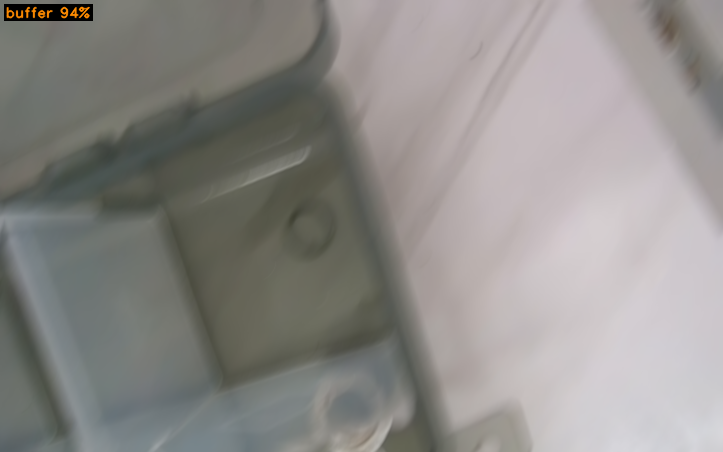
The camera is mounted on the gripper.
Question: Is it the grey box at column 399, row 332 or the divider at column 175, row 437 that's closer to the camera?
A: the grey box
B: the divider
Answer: A: the grey box

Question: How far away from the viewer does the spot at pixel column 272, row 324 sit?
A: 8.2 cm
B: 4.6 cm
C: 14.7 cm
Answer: C: 14.7 cm

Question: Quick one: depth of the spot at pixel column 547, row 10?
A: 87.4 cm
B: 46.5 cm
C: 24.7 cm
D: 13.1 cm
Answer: D: 13.1 cm

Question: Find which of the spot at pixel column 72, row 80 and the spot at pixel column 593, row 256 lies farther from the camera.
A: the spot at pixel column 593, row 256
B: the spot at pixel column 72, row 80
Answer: B: the spot at pixel column 72, row 80

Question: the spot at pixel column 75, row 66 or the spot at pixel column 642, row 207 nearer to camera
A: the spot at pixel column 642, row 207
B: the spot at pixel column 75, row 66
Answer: A: the spot at pixel column 642, row 207

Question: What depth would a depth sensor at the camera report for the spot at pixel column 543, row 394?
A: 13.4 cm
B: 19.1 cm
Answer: A: 13.4 cm

